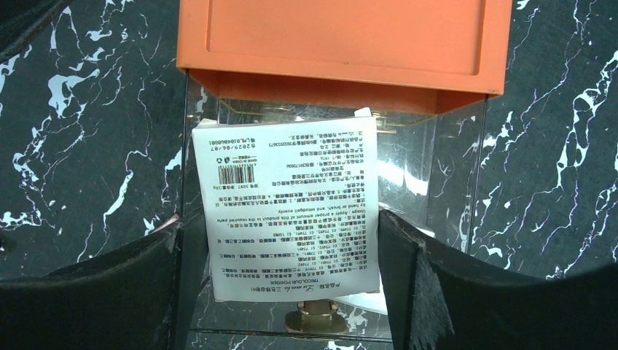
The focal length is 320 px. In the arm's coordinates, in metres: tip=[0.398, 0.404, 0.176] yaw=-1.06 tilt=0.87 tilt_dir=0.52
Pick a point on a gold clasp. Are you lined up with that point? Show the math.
Gold clasp: pixel (313, 321)
Spot straight below the gripper: (292, 215)
Gap right in the image ≈ 0.010 m
Gap up in the image ≈ -0.069 m
Image right, in the arm's axes = (cos(yaw), sin(yaw)) = (cos(-1.06), sin(-1.06)) = (0.489, -0.872)
Image up, in the arm's axes = (-sin(yaw), cos(yaw)) = (0.872, 0.489)
Move = gap right × image right + gap up × image up = 0.010 × (0.489, -0.872) + (-0.069) × (0.872, 0.489) = (-0.055, -0.042) m
New position = tip + move = (0.398, 0.404) + (-0.055, -0.042) = (0.343, 0.362) m
Length of the move = √((-0.055)² + (-0.042)²) = 0.069 m
Lined up (within 0.02 m)? 0.069 ≥ 0.02, so no
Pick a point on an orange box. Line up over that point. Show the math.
Orange box: pixel (343, 36)
Spot straight below the gripper: (292, 215)
Gap right in the image ≈ 0.025 m
Gap up in the image ≈ 0.088 m
Image right, in the arm's axes = (cos(yaw), sin(yaw)) = (cos(-1.06), sin(-1.06)) = (0.489, -0.872)
Image up, in the arm's axes = (-sin(yaw), cos(yaw)) = (0.872, 0.489)
Move = gap right × image right + gap up × image up = 0.025 × (0.489, -0.872) + 0.088 × (0.872, 0.489) = (0.089, 0.021) m
New position = tip + move = (0.398, 0.404) + (0.089, 0.021) = (0.487, 0.425) m
Length of the move = √(0.089² + 0.021²) = 0.091 m
Already lined up (within 0.02 m)? 0.091 ≥ 0.02, so no
